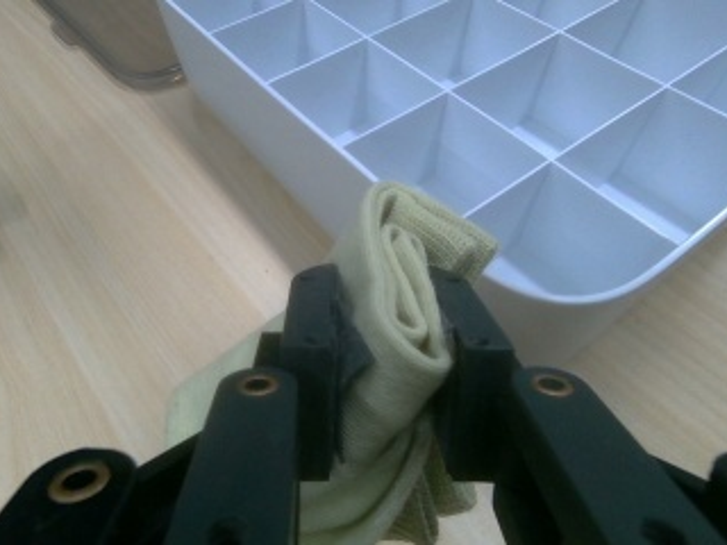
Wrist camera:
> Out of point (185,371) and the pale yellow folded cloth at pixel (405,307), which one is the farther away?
point (185,371)
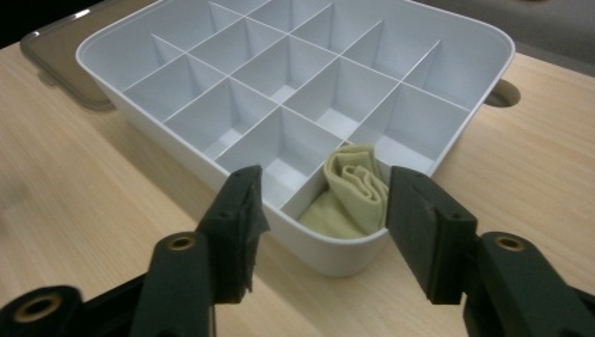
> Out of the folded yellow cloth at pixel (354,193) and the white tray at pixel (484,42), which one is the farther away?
the white tray
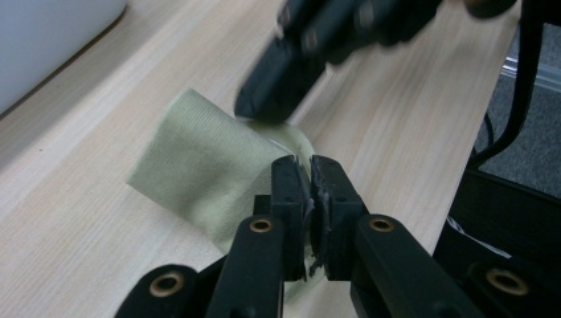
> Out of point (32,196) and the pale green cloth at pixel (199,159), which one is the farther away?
point (32,196)
